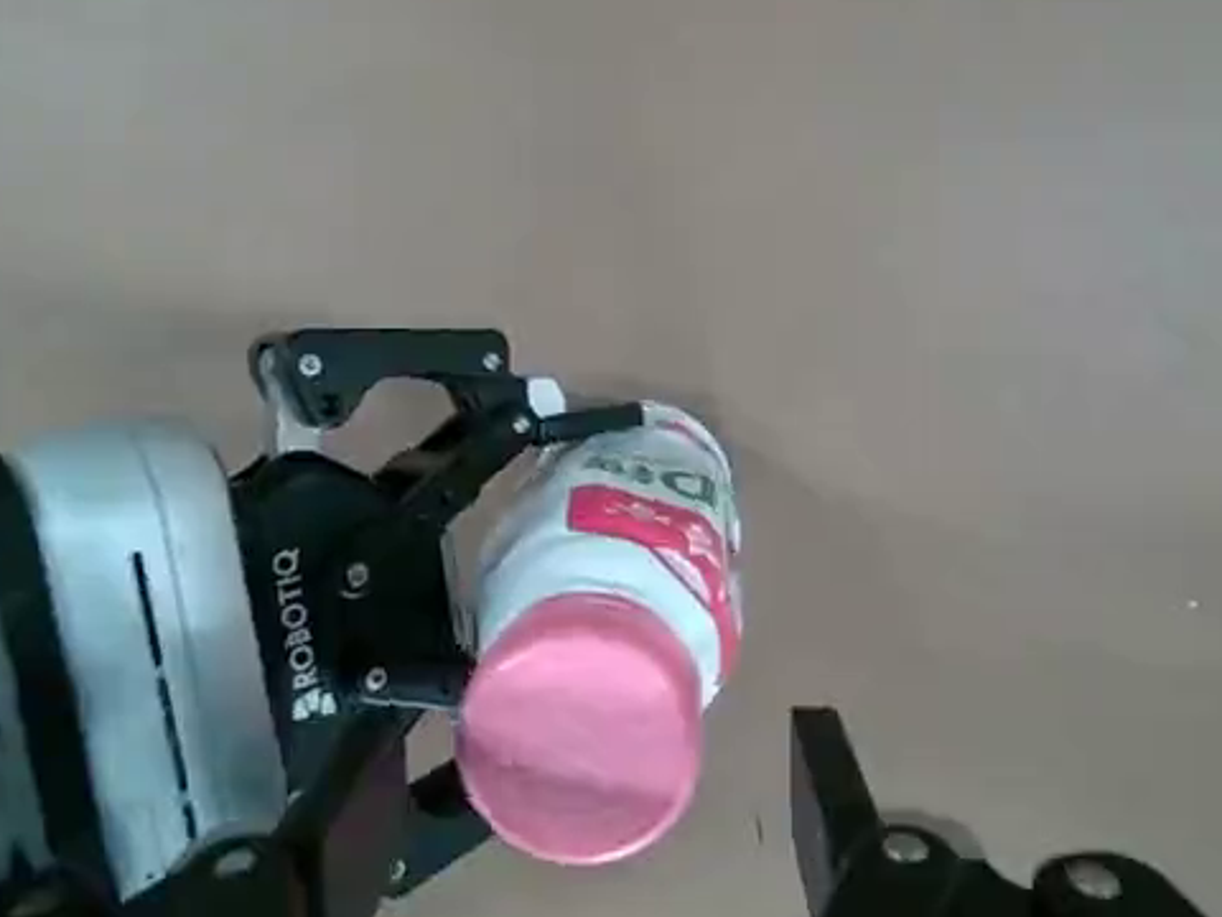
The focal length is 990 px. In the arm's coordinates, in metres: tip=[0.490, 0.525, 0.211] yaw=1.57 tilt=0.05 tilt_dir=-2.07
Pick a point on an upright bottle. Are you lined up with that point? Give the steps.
Upright bottle: pixel (607, 594)
Spot straight below the gripper: (603, 739)
Error right in the picture ≈ -0.001 m
Error up in the picture ≈ 0.018 m
Picture right, in the arm's axes = (cos(yaw), sin(yaw)) = (cos(1.57), sin(1.57)) = (0.001, 1.000)
Picture up, in the arm's axes = (-sin(yaw), cos(yaw)) = (-1.000, 0.001)
Move = error right × picture right + error up × picture up = -0.001 × (0.001, 1.000) + 0.018 × (-1.000, 0.001) = (-0.018, -0.001) m
Goal = tip + move = (0.490, 0.525) + (-0.018, -0.001) = (0.472, 0.524) m
Length of the move = √((-0.018)² + (-0.001)²) = 0.018 m
Lined up (within 0.02 m)? 0.018 < 0.02, so yes
